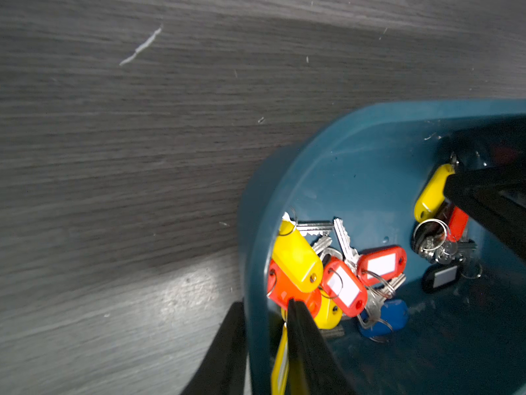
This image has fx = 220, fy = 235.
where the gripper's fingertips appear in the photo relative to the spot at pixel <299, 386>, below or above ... above
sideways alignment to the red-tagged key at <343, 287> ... right by 49 millimetres
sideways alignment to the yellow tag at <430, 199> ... right by 122 millimetres
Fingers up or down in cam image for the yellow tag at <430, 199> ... up
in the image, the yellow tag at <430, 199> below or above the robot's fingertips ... above
